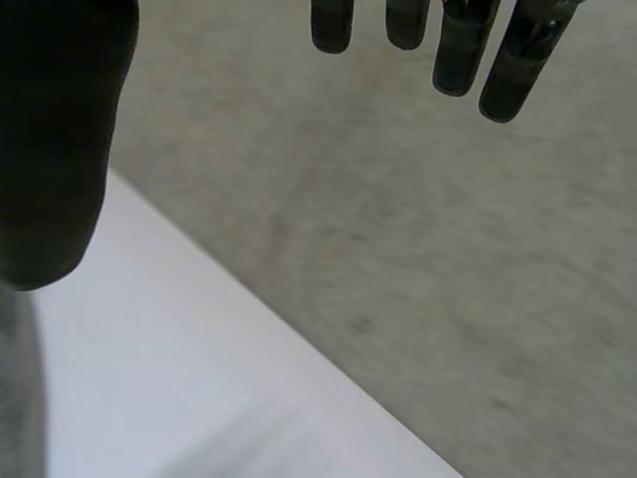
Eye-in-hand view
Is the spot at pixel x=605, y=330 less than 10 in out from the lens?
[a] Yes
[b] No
b
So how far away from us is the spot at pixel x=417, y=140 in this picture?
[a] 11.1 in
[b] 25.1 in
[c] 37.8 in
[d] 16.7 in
b
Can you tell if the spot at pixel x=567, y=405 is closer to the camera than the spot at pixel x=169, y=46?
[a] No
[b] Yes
b
